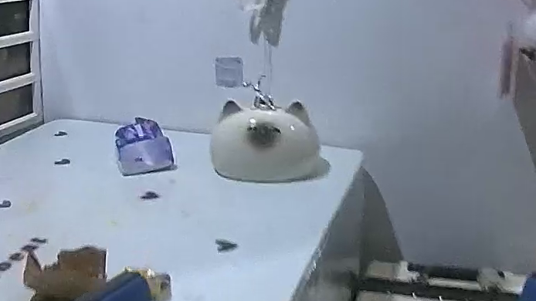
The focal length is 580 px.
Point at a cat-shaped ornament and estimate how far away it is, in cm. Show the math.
Position in the image: (257, 144)
Edges: (211, 139), (319, 143)
Span in pixels = √((319 − 211)² + (143 − 139)²) = 108 px
Actual span ≈ 17.5 cm
Depth = focal length × actual span / span in pixels = 580 × 17.5 / 108 = 94.0 cm
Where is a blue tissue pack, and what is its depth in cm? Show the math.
Position in the image: (145, 151)
Edges: (115, 150), (169, 141)
Span in pixels = √((169 − 115)² + (150 − 141)²) = 55 px
Actual span ≈ 9.2 cm
Depth = focal length × actual span / span in pixels = 580 × 9.2 / 55 = 97.0 cm
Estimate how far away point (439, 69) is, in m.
1.010
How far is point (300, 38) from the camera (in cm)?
104.9
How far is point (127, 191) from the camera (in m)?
0.847
